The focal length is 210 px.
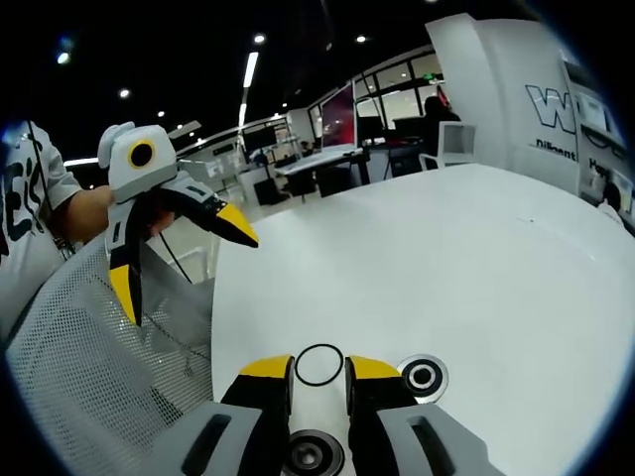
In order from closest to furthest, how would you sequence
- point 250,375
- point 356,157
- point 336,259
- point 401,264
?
1. point 250,375
2. point 401,264
3. point 336,259
4. point 356,157

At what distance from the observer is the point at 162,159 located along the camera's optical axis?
0.148 metres

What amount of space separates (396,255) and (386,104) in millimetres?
3870

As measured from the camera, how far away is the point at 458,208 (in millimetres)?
361

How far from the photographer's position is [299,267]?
0.306m

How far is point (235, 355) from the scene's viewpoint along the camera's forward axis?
18.8 centimetres

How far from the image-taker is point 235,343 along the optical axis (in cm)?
20.2

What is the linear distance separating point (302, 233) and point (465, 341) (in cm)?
33.3

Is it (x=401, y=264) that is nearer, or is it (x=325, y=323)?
(x=325, y=323)

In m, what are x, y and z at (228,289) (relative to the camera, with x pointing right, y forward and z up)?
(-0.139, 0.296, -0.056)

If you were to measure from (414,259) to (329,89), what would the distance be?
473.6 centimetres

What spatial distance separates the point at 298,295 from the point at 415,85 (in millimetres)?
3605

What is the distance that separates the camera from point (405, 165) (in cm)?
171.9

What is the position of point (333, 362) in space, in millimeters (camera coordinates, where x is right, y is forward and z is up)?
(12, 165, -96)

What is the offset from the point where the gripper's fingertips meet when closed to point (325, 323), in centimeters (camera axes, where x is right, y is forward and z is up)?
(0.2, 7.9, -1.1)

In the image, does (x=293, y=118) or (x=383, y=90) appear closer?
(x=383, y=90)

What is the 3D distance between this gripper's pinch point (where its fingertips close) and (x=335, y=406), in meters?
0.056

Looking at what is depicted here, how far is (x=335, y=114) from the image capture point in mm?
642

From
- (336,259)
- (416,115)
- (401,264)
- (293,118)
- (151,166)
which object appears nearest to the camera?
(151,166)

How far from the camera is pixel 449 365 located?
129 millimetres

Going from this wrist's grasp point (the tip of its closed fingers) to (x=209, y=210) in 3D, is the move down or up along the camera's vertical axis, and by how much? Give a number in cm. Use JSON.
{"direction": "up", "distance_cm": 9.9}

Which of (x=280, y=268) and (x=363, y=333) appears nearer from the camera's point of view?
(x=363, y=333)

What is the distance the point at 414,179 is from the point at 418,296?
1.676 feet

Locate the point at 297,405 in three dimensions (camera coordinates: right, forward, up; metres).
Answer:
(-0.018, 0.134, -0.122)

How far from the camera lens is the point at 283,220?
1.632 feet

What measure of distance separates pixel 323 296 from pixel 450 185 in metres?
0.504

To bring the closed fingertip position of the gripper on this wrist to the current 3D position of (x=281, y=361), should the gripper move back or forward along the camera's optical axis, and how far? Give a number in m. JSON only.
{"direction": "back", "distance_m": 0.027}
